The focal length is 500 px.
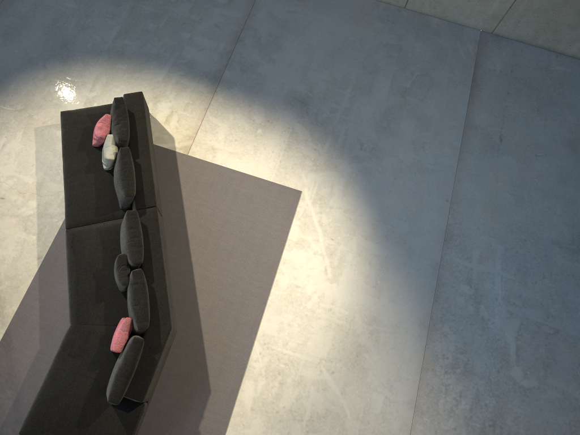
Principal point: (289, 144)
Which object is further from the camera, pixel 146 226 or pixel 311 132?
pixel 311 132

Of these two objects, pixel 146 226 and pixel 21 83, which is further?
pixel 21 83

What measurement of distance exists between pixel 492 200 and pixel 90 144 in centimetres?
518

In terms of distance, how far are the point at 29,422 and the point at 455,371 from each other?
448 cm

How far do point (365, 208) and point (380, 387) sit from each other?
2069 millimetres

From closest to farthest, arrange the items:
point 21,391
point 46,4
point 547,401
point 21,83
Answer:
point 21,391
point 547,401
point 21,83
point 46,4

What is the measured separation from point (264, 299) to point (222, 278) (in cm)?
55

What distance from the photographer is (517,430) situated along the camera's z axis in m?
5.45

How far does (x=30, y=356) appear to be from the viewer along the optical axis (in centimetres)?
539

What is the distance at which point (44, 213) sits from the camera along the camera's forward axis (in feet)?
19.9

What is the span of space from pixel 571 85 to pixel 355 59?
326 cm

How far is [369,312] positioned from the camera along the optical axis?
19.2 ft

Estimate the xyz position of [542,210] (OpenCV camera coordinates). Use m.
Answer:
(3.33, 0.86, 6.55)

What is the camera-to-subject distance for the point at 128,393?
482cm

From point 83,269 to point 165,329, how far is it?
1.15m

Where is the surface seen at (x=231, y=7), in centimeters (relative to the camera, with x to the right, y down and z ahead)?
(-89, -209, 757)

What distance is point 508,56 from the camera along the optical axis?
7.57m

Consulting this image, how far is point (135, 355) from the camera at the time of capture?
479 cm

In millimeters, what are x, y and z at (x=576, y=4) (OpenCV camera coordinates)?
(3913, -1915, 6793)

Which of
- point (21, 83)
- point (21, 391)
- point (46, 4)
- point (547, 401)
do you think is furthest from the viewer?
point (46, 4)

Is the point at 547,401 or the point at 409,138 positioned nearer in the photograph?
the point at 547,401

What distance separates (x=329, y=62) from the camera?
287 inches

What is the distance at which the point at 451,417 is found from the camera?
5451 millimetres
